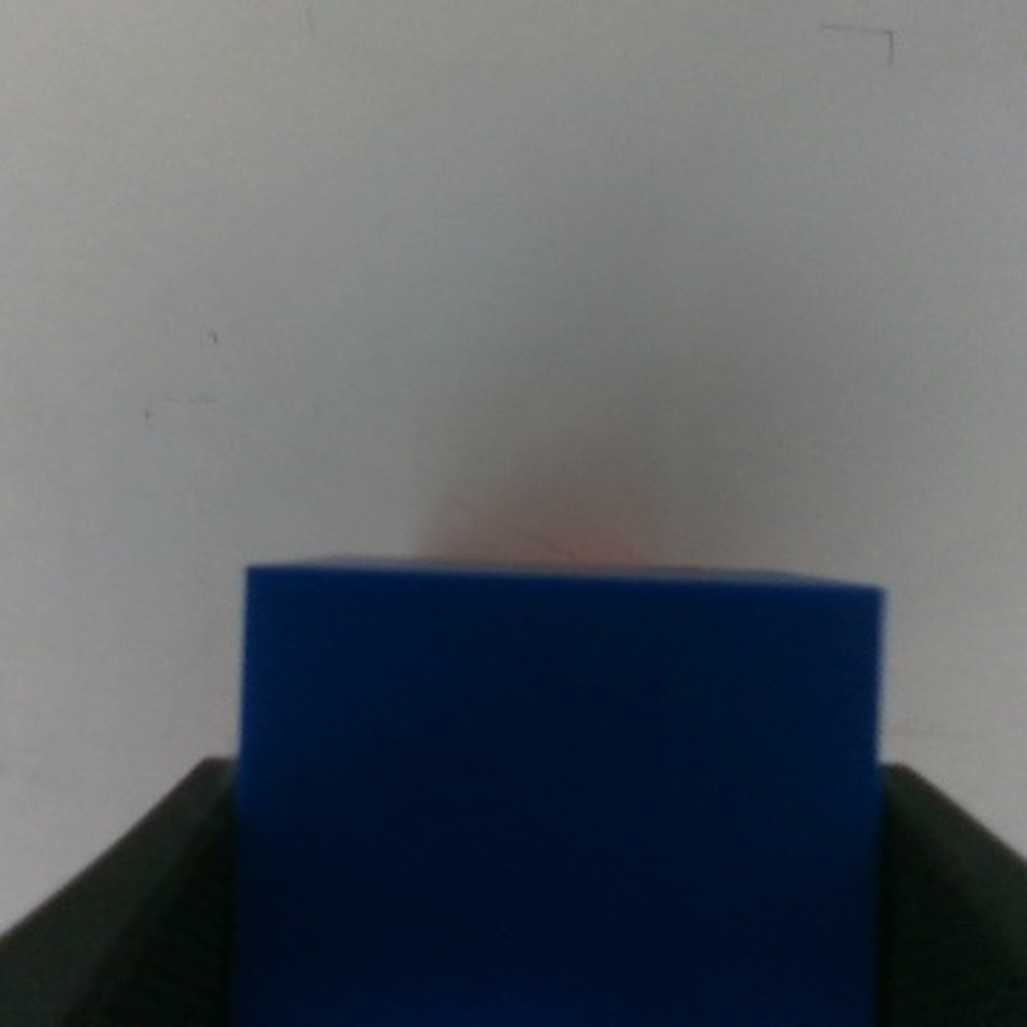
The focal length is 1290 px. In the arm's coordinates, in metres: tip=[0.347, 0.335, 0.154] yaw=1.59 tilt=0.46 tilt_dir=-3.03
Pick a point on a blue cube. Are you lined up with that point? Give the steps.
Blue cube: pixel (560, 751)
Where the gripper would land: (546, 854)
Offset right in the picture: about 0.001 m
Offset up in the picture: about 0.010 m
Picture right, in the arm's axes = (cos(yaw), sin(yaw)) = (cos(1.59), sin(1.59)) = (-0.019, 1.000)
Picture up, in the arm's axes = (-sin(yaw), cos(yaw)) = (-1.000, -0.019)
Move = offset right * picture right + offset up * picture up = 0.001 * (-0.019, 1.000) + 0.010 * (-1.000, -0.019) = (-0.010, 0.001) m
Goal = tip + move = (0.347, 0.335) + (-0.010, 0.001) = (0.337, 0.336) m
Length of the move = sqrt((-0.010)^2 + 0.001^2) = 0.010 m
Lined up (within 0.02 m)? 0.010 < 0.02, so yes
